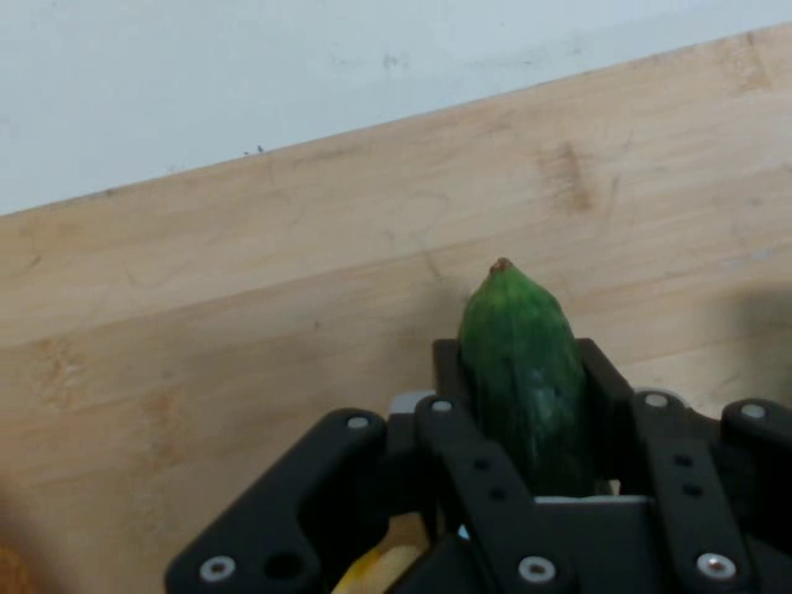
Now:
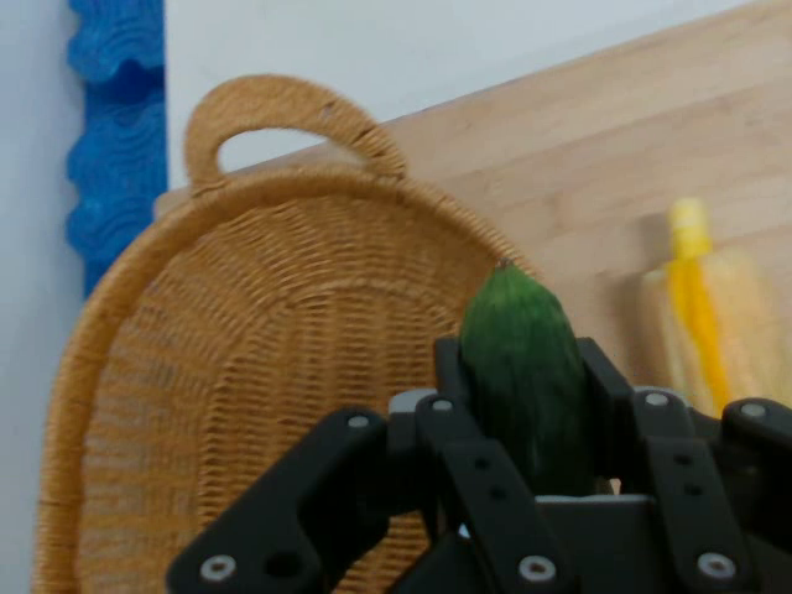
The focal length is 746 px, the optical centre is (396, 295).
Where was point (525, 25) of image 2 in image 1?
[151, 97]
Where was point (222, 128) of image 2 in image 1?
out of view
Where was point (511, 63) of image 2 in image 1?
[126, 156]
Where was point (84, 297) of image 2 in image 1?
out of view
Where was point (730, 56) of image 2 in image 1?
[441, 188]
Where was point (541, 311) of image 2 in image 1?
moved
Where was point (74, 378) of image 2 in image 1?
out of view
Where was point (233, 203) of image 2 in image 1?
out of view
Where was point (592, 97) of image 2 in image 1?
[232, 232]
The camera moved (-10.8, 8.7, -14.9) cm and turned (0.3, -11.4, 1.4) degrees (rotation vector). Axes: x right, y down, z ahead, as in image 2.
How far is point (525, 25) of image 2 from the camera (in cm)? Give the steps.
Match in image 1: (151, 97)
Lens distortion: small
Corrected for the turn = (151, 97) rotated by (-0.3, 11.4, -1.4) degrees = (303, 114)
Parallax in x = 303 - 525 = -222 px
Pixels from centre = 303 - 396 = -93 px
Depth = (focal length * move right - pixels from centre * move ahead) / parallax = (746 * (-10.8) - (-93) * (-14.9)) / (-222) = (-8056.8 - 1385.7) / (-222) = -9442.5 / (-222) = 42.5 cm
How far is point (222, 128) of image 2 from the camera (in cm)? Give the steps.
Match in image 1: out of view, so can't triangulate
Depth by eye: about 33.7 cm
